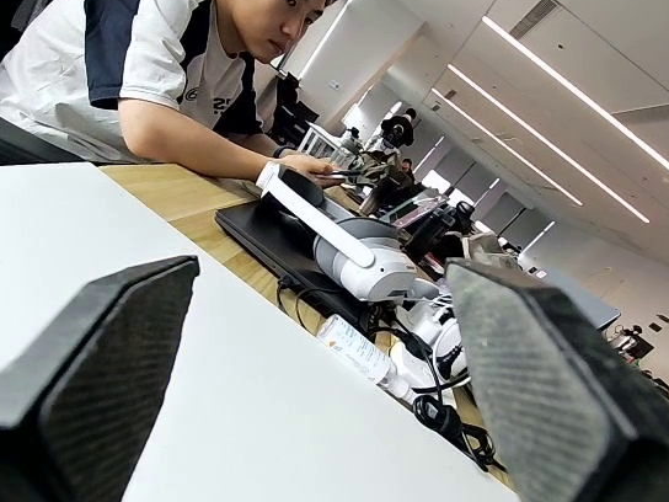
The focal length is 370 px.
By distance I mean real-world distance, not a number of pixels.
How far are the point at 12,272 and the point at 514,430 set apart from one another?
1.000 ft

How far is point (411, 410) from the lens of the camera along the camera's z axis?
0.442 m

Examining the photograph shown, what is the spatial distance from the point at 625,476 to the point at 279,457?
255 mm

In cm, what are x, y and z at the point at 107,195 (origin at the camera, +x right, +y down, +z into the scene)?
(-24.1, -5.9, 39.2)

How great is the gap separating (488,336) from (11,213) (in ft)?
1.164

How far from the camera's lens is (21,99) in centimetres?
66.6

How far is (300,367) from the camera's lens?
14.29 inches

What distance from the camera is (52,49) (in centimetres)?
65.3

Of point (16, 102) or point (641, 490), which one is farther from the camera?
point (16, 102)

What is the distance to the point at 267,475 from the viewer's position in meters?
0.244

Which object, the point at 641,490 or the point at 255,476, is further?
the point at 255,476

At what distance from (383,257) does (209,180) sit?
0.346 meters

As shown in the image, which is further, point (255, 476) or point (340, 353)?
point (340, 353)

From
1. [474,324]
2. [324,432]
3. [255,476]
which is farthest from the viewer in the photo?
[324,432]

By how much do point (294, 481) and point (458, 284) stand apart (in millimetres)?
228

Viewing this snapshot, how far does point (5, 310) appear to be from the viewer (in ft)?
0.721

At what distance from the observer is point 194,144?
0.614 m

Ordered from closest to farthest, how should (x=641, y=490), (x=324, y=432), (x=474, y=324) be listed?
1. (x=641, y=490)
2. (x=474, y=324)
3. (x=324, y=432)

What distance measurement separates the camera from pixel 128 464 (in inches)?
2.65

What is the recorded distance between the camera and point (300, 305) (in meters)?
0.475

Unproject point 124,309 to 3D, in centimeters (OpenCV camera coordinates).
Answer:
(-3.7, 1.0, 6.4)

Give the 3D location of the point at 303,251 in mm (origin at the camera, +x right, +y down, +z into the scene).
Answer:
(-50, 1, 587)

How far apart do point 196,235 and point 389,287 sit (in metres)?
0.269
